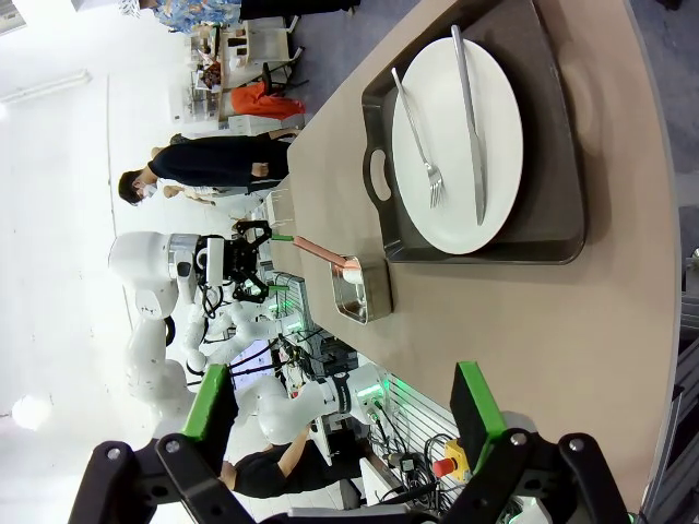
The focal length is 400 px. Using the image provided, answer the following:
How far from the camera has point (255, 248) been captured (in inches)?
27.34

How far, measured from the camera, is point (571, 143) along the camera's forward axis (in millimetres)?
292

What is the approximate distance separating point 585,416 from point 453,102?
1.241 ft

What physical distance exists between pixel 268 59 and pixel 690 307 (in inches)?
164.45

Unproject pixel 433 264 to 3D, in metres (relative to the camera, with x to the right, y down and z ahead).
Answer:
(0.121, -0.006, 0.572)

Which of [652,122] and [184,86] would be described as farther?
[184,86]

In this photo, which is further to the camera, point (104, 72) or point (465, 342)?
point (104, 72)

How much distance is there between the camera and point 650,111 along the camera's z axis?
22.3 cm

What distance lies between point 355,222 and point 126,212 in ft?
14.865

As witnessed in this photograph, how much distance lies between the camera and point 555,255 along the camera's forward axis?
0.327 meters

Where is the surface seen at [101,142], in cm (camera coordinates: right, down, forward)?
(-319.2, -161.2, 418.0)

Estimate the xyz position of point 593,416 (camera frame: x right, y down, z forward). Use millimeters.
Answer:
(240, 146, 321)

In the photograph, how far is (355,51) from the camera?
2565 millimetres

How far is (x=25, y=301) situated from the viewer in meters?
3.729

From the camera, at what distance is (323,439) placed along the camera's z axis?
223.7 centimetres

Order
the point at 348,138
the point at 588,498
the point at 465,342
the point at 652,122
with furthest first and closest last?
the point at 348,138
the point at 465,342
the point at 652,122
the point at 588,498

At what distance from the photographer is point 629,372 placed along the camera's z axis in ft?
0.916

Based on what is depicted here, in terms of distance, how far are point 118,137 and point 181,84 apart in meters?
1.088

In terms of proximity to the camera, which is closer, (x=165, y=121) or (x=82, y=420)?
(x=82, y=420)

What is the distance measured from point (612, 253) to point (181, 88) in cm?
545.1

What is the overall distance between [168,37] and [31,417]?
522.5cm

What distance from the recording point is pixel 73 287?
401.3 cm

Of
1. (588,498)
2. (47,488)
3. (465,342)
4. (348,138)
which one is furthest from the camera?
(47,488)
